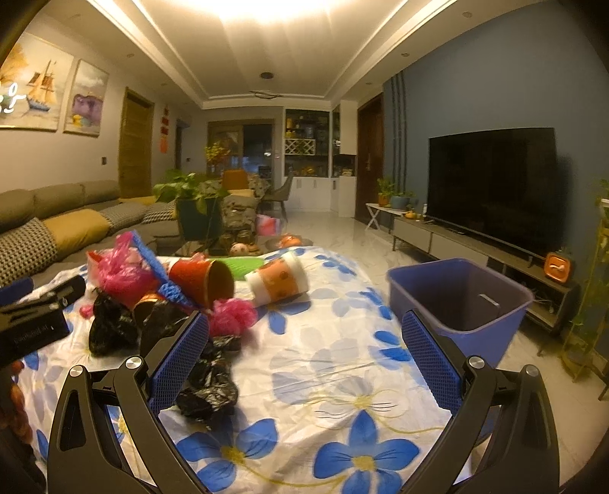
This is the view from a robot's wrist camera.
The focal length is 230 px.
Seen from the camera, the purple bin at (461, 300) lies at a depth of 1.4 feet.
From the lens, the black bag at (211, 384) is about 0.6 feet away.
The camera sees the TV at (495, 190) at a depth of 4.1 feet.
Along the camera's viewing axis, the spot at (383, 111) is 10.1 feet out.
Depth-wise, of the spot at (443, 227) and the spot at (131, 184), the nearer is the spot at (443, 227).
